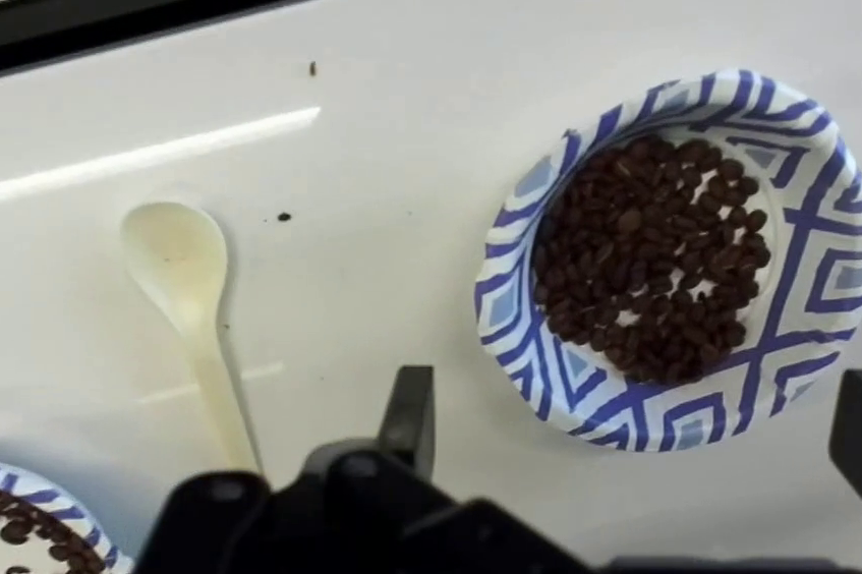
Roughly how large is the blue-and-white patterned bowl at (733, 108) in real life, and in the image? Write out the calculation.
Real size ≈ 14.2 cm
Edges: (505, 372), (855, 162)
Size in the image = √((855 − 505)² + (372 − 162)²) = 408 px
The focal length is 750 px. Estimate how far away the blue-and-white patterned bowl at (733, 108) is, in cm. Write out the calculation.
Distance = focal length × real size ÷ size in the image = 750 × 14.2 ÷ 408 = 26.1 cm
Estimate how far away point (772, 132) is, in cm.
26.0
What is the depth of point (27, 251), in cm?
27.8
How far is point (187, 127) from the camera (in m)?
0.265
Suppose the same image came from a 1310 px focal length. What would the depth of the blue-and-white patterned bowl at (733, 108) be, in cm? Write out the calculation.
Distance = focal length × real size ÷ size in the image = 1310 × 14.2 ÷ 408 = 45.6 cm
